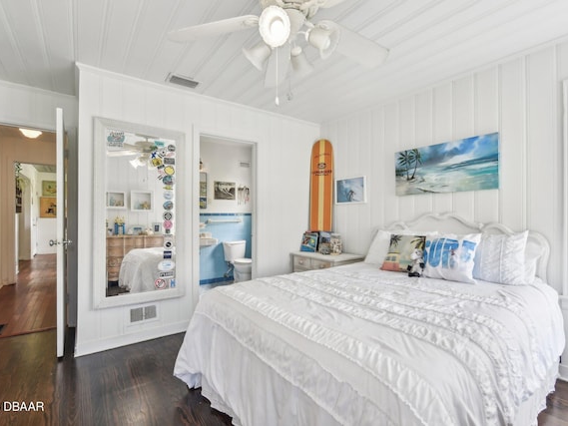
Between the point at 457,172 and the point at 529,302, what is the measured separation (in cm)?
138

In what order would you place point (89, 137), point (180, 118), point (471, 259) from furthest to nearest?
point (180, 118) → point (89, 137) → point (471, 259)

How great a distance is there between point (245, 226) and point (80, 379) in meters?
3.61

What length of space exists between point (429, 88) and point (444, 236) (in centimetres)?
154

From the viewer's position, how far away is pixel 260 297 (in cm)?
184

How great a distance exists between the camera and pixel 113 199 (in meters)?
2.83

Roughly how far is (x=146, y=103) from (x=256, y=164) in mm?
1361

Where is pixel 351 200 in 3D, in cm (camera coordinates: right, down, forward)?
(85, -16, 389)

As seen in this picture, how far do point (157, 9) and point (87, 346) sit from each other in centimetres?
270

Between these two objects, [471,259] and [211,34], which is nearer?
[211,34]

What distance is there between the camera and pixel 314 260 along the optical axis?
3.68 m

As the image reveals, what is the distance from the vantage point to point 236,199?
218 inches

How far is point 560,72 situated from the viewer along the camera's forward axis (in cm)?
230

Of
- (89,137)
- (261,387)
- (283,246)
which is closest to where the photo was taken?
(261,387)

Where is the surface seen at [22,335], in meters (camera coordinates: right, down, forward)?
(-2.55, 1.20, 2.99)

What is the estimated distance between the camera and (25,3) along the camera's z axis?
187cm

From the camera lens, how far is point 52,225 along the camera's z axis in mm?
9478

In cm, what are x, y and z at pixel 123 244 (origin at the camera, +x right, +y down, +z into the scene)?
(-149, 30, 285)

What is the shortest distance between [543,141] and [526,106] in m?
0.32

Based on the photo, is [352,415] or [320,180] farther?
[320,180]

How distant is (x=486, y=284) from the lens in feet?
7.16

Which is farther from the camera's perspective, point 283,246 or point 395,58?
point 283,246

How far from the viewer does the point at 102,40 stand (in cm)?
226
